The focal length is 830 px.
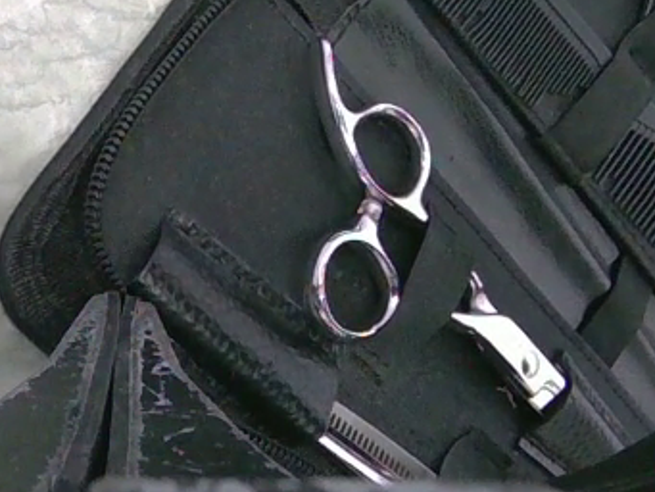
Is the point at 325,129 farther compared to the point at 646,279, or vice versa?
the point at 646,279

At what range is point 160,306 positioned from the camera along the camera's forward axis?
0.154 m

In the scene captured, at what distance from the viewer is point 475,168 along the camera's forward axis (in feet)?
0.728

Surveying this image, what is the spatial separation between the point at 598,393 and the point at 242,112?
0.134 metres

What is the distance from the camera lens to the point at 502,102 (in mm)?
230

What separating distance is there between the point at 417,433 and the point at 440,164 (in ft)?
0.213

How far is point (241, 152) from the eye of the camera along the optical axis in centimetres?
17.6

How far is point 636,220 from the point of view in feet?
0.854

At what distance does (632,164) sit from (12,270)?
0.183 metres

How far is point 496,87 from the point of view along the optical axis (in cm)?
22.8

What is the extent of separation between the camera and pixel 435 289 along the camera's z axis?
0.203 m

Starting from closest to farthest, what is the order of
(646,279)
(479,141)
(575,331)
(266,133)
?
(266,133), (479,141), (575,331), (646,279)

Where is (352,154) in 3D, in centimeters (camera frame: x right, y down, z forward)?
(0.5, -2.1, 19.1)

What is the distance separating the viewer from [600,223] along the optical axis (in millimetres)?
253

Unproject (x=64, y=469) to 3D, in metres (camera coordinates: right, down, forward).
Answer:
(-0.024, 0.020, 0.073)

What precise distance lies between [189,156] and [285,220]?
0.027 meters

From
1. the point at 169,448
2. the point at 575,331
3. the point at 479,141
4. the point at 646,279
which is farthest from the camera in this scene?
the point at 646,279

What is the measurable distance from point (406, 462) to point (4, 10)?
13.2 cm

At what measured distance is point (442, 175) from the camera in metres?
0.213

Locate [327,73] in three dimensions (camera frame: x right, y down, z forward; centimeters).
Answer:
(-0.1, -3.9, 19.0)

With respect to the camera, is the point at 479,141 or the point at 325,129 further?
the point at 479,141
